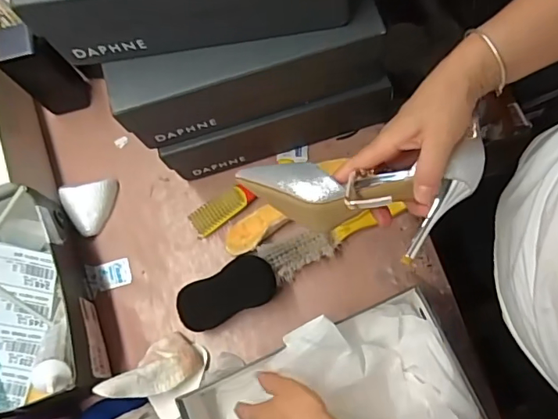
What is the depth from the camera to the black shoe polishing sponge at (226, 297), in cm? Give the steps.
Edge pixels: (178, 316), (273, 270)
Actual span parallel to the image plane ≈ 13.3 cm
Span in the image = √((273 - 178)² + (316 - 270)²) = 106 px
Focal length ≈ 490 px
Depth = focal length × actual span / span in the image = 490 × 13.3 / 106 = 61.5 cm
